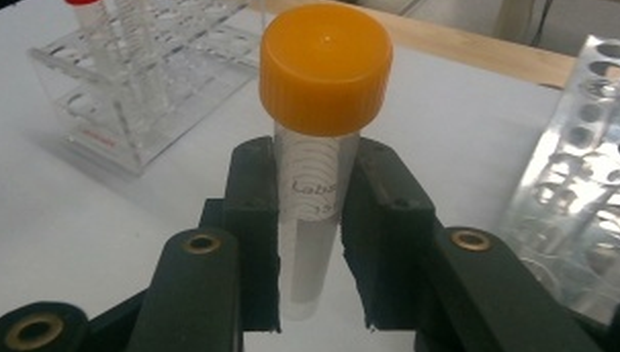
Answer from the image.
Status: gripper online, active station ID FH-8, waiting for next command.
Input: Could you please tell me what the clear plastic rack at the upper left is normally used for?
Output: It is normally used to hold test tubes upright.
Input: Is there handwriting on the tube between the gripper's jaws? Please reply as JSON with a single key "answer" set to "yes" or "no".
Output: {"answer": "yes"}
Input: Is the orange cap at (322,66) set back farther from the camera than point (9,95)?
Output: No
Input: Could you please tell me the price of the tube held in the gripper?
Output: I can't tell from the photo.
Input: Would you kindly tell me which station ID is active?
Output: The active station ID is FH-8.
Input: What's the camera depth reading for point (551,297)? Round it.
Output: Roughly 0.06 metres.
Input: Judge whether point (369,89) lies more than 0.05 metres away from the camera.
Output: Yes
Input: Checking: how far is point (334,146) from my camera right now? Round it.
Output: Depth: 0.08 metres.
